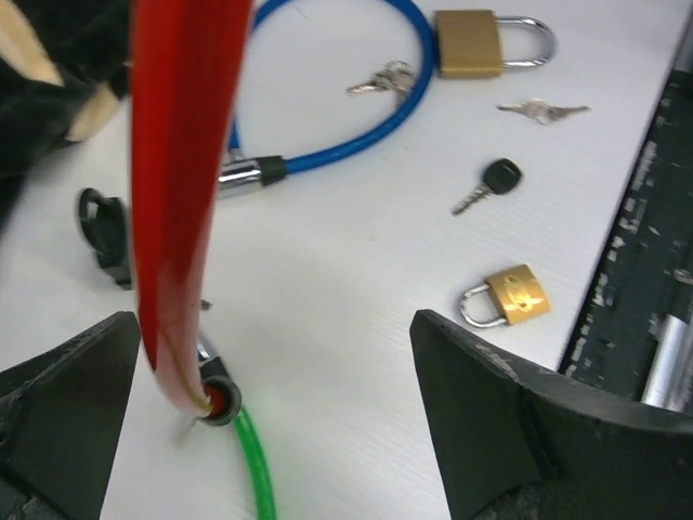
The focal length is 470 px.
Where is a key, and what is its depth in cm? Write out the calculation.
Position in the image: (501, 176)
Opposite edges: (451, 210), (517, 166)
Apparent size = sqrt((517 - 451)^2 + (210 - 166)^2) = 79 px
Physical size ≈ 6.3 cm
Distance from the camera = focal length * physical size / apparent size = 470 * 6.3 / 79 = 37.5 cm
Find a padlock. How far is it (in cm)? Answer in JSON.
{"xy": [473, 60], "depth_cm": 38.4}
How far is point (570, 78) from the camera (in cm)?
39.1
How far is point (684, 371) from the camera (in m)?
0.307
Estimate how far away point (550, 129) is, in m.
0.376
